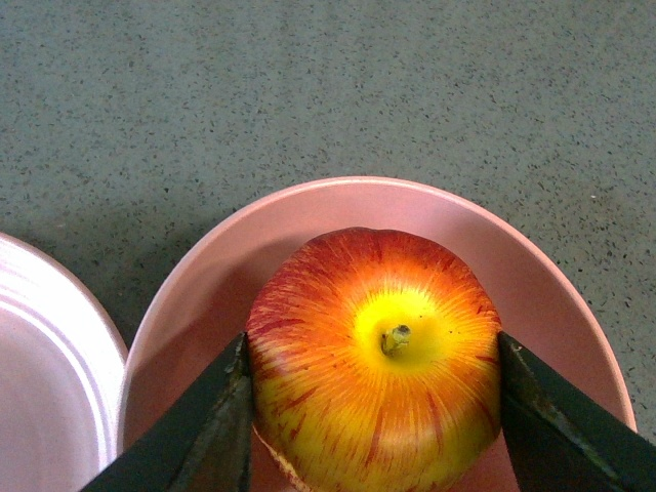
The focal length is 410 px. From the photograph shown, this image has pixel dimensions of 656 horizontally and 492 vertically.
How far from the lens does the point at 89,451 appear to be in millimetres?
135

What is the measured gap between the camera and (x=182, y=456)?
0.06m

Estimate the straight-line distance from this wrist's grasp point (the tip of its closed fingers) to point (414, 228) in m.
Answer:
0.05

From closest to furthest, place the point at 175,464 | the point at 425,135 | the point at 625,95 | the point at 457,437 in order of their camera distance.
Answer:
the point at 175,464, the point at 457,437, the point at 425,135, the point at 625,95

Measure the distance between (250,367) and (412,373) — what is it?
3.5 cm

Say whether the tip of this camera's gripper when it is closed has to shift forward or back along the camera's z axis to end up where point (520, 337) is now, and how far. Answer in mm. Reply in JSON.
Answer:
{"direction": "forward", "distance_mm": 30}

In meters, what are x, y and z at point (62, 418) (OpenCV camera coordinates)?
(-0.091, 0.057, 0.139)

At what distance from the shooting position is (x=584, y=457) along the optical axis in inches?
2.59

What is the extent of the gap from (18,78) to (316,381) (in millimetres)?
249

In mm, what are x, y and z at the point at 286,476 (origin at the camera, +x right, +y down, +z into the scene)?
(-9, 49, 89)

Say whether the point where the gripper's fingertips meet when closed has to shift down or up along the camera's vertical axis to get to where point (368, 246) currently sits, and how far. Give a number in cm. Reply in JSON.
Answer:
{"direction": "up", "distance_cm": 2.3}

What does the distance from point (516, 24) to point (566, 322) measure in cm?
25.7

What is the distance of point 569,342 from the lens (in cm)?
11.8

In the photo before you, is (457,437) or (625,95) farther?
(625,95)

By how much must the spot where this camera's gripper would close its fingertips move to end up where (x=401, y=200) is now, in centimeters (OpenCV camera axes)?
(1.5, -3.8, 3.2)

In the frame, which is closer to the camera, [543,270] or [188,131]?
[543,270]

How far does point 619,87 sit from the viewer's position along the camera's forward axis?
0.875 feet

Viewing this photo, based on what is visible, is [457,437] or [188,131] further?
[188,131]

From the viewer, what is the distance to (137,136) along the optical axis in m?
0.21

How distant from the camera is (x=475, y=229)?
0.435 feet

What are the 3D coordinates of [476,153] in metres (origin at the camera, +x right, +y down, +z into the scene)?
(0.082, -0.055, 0.226)

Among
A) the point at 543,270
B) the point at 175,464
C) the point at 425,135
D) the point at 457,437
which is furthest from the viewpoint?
the point at 425,135

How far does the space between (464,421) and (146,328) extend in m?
0.08

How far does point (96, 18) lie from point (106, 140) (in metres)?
0.10

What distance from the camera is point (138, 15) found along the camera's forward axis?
257 mm

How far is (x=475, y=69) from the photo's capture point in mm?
261

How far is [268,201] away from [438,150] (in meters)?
0.14
